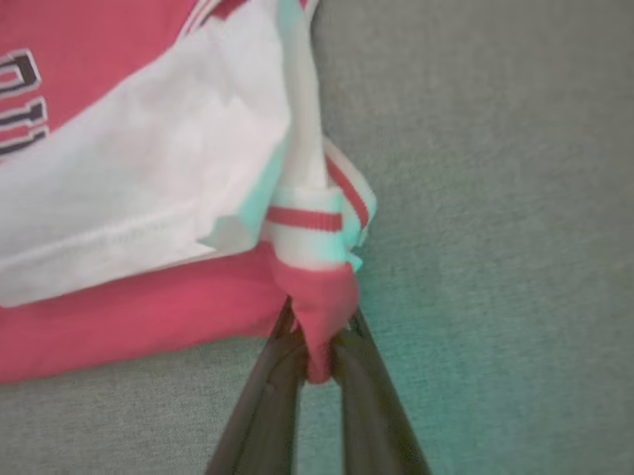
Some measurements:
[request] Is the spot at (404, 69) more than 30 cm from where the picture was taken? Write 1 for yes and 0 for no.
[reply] 0
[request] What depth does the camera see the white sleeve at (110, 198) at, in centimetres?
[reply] 9.7 cm.
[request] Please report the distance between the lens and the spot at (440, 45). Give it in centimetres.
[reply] 14.5 cm.
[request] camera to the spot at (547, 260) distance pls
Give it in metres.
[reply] I'd say 0.125 m.
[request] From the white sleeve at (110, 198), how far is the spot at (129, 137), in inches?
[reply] The distance is about 0.7 in.
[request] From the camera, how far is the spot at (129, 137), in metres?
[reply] The spot at (129, 137) sits about 0.094 m away.
